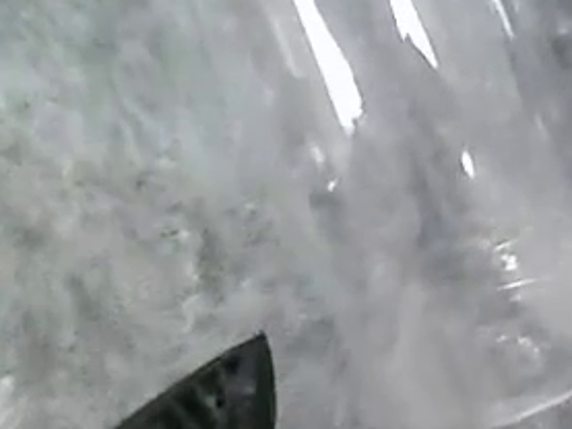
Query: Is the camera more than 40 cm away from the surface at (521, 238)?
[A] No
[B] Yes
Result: A
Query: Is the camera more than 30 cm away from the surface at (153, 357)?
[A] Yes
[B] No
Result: B
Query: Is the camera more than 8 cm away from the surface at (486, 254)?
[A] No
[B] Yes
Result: B
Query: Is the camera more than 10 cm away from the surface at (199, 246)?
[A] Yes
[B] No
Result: A
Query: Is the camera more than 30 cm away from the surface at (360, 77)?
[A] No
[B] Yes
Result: A
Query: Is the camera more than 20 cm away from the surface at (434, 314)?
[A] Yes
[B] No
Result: B
